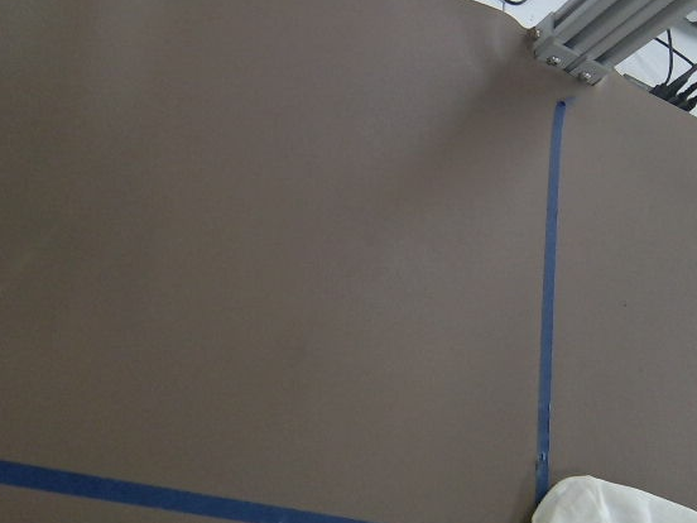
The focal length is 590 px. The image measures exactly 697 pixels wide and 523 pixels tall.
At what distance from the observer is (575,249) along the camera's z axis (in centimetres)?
45.3

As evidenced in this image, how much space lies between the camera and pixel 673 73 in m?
0.715

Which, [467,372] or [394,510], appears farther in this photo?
[467,372]

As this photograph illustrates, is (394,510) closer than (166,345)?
No

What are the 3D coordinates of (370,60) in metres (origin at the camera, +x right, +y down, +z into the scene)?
(0.016, -0.142, 0.414)

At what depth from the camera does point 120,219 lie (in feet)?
1.038

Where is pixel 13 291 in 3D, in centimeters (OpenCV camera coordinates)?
(-16.4, 1.5, 28.7)

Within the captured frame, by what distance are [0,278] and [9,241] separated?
0.019m

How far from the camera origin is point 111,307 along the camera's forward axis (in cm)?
30.3

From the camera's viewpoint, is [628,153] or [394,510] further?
[628,153]

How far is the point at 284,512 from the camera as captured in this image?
314mm

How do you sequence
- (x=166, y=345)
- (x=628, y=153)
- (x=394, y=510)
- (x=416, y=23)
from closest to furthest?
(x=166, y=345) → (x=394, y=510) → (x=416, y=23) → (x=628, y=153)

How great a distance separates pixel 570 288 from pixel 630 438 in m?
0.115

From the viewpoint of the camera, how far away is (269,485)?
1.031 ft

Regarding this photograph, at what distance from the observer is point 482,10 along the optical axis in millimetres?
475

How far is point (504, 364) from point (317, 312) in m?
0.138

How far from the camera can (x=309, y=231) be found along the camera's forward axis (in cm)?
36.2

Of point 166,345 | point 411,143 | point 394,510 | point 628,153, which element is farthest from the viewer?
point 628,153

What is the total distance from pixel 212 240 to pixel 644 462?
0.341 metres

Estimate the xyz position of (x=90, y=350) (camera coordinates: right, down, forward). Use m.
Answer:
(-0.130, 0.045, 0.294)

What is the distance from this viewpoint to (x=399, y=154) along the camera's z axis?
0.405 meters

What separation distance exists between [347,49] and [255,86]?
78mm

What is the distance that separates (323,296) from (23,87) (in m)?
0.200
